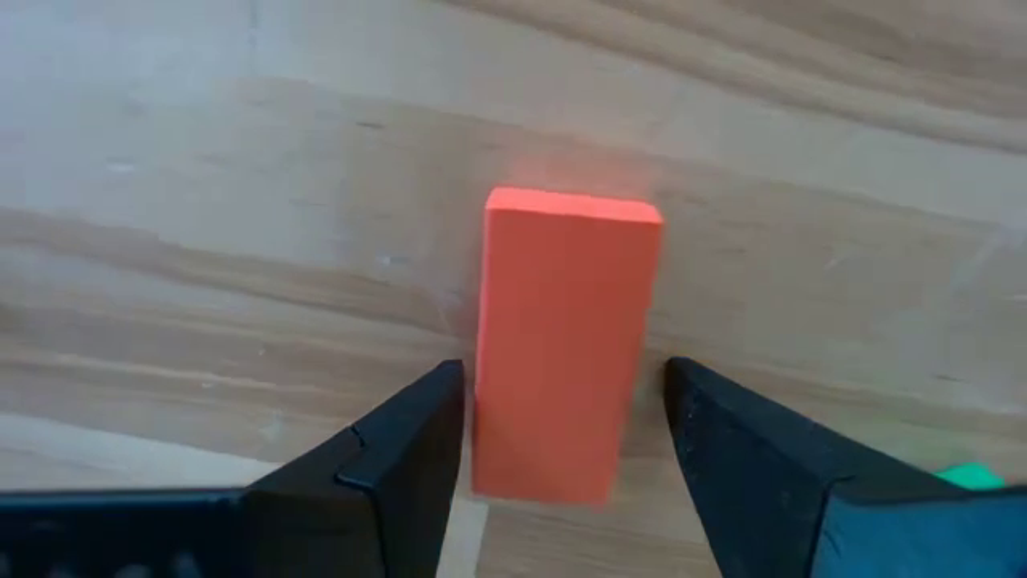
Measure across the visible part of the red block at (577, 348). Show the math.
Actual size: about 3.0 cm
Edge pixels: (476, 339), (639, 355)
Apparent size = sqrt((639 - 476)^2 + (355 - 339)^2) = 164 px
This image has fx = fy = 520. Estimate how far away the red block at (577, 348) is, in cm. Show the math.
Distance from the camera = focal length * actual size / apparent size = 520 * 3.0 / 164 = 9.5 cm
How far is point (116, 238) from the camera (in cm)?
10.9
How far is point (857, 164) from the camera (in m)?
0.09
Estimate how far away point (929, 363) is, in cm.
10.8
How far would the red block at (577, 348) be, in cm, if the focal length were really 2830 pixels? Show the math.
Distance from the camera = focal length * actual size / apparent size = 2830 * 3.0 / 164 = 51.8 cm
